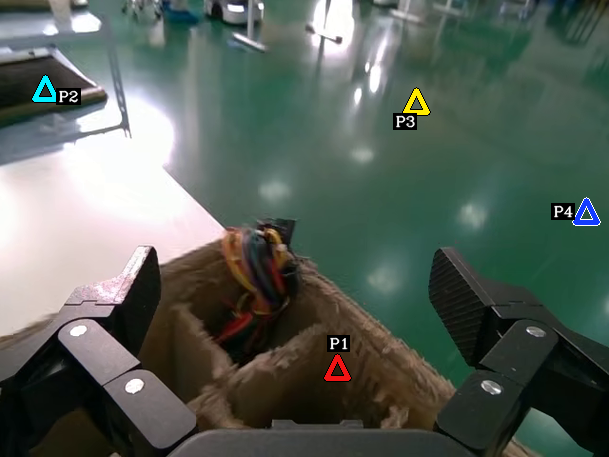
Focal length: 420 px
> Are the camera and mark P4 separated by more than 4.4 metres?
No.
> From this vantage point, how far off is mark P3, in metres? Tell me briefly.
Approximately 2.94 metres.
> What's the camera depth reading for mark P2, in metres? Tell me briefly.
The depth is 1.58 metres.
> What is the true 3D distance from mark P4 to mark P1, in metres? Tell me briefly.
Around 2.24 metres, point to point.
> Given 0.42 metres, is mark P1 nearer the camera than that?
Yes.
